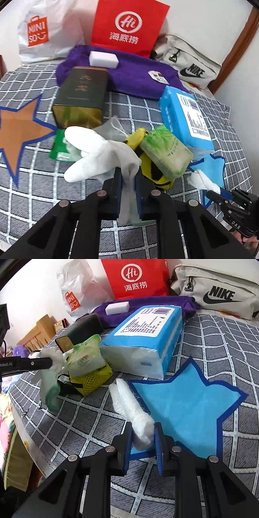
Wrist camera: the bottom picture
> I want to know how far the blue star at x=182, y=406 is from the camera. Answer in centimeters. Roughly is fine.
13 centimeters.
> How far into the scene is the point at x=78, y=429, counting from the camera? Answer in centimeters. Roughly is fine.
16 centimeters.
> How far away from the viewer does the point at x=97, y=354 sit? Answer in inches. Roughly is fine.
6 inches.
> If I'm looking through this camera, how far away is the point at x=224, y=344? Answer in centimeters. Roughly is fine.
16 centimeters.
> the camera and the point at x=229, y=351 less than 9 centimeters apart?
No.
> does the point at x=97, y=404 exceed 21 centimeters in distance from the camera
No.
